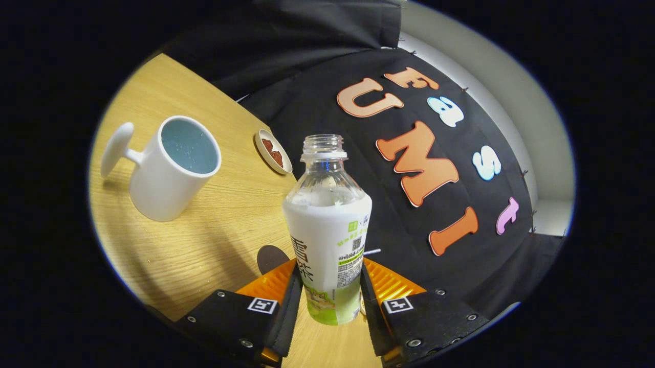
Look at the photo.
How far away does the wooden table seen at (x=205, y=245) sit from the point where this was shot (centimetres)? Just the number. 15.3
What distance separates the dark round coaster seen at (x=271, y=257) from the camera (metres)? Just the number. 0.245
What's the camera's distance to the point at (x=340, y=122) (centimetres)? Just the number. 66.6
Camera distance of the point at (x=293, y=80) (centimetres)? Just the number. 73.2
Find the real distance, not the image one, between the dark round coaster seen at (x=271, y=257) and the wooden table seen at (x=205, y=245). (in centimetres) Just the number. 11.9
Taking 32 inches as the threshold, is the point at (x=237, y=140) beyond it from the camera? No
